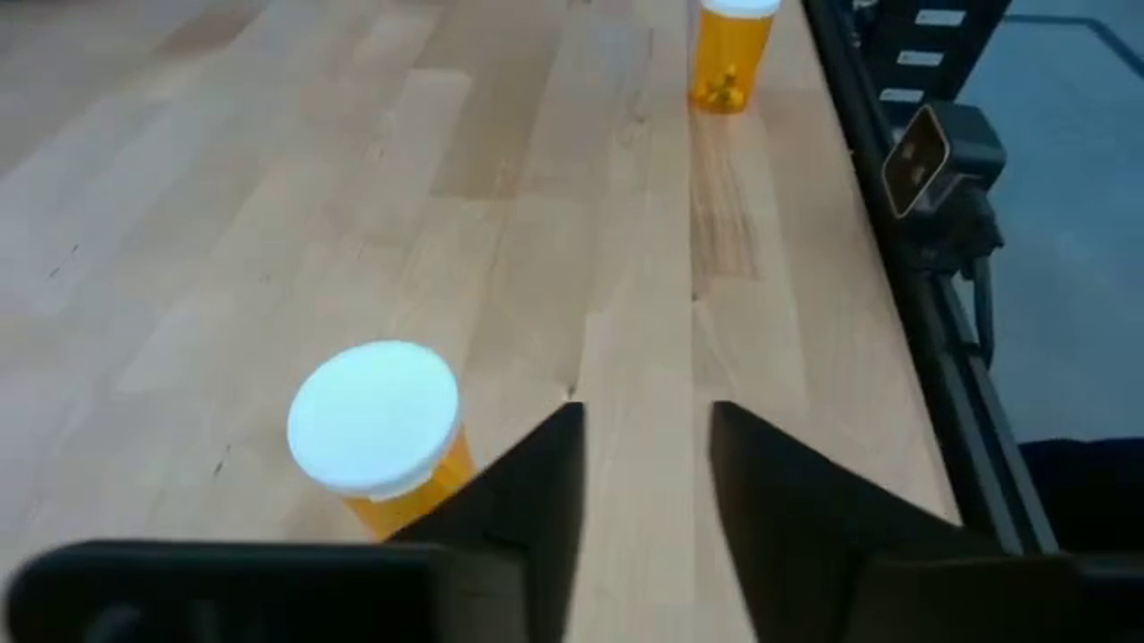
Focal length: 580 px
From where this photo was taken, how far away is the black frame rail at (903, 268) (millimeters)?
It's roughly 280 mm from the lens.
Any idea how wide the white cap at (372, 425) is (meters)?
0.044 m, roughly.
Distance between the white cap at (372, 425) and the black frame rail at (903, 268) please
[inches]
Estimated: 10.0 in.
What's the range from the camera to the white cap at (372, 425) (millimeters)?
Depth: 149 mm.
